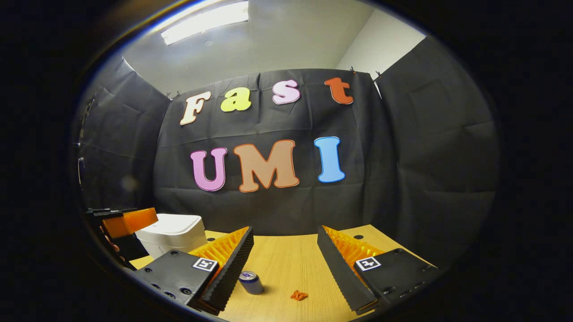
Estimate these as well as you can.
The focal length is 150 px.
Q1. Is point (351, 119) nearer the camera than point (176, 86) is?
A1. Yes.

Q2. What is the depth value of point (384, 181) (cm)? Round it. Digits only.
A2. 80

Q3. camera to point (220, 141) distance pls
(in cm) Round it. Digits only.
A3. 88

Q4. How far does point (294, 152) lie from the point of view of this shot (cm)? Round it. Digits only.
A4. 84

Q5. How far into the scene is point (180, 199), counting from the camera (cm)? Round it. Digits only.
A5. 85

